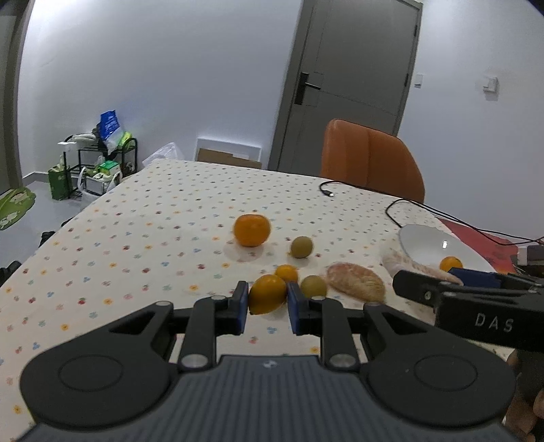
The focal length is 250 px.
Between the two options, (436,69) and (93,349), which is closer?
(93,349)

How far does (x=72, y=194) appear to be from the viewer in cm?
162.8

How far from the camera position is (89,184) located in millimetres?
1361

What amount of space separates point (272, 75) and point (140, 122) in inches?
39.56

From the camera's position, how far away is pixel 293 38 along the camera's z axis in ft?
4.388

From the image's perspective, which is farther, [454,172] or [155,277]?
[454,172]

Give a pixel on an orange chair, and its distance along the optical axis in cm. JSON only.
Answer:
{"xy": [371, 160], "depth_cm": 76.9}

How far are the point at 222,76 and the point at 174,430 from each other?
70.89 inches

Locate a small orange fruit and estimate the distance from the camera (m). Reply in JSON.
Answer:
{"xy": [267, 298], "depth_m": 0.138}

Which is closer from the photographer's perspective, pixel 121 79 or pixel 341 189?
pixel 341 189

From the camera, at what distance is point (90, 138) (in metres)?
1.439

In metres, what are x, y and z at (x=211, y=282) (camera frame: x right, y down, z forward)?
(-0.055, 0.053, 0.234)

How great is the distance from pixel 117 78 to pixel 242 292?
2.041m

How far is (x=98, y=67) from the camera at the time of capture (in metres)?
1.320

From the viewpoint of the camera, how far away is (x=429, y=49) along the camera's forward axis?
1.152m

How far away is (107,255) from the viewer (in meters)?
0.228

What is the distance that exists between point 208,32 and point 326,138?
4.515ft

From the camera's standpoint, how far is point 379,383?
48 mm

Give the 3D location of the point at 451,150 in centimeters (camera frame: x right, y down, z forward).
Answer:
(98.7, -41.6, 106.1)
